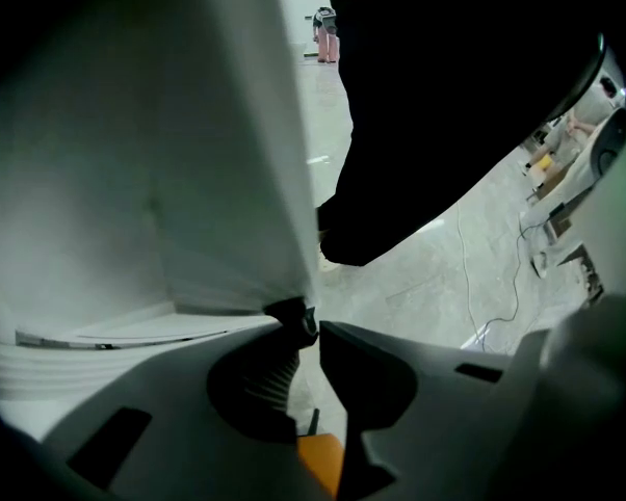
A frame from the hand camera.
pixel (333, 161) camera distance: 0.892 m
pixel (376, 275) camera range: 0.642 m
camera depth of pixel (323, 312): 0.604 m
